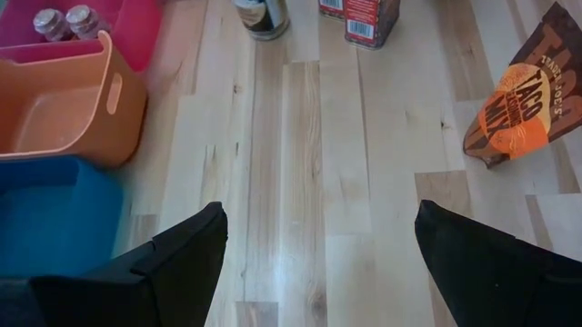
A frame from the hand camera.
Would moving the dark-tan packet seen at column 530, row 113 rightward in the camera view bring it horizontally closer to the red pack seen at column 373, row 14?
no
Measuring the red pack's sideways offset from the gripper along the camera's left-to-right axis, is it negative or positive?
positive
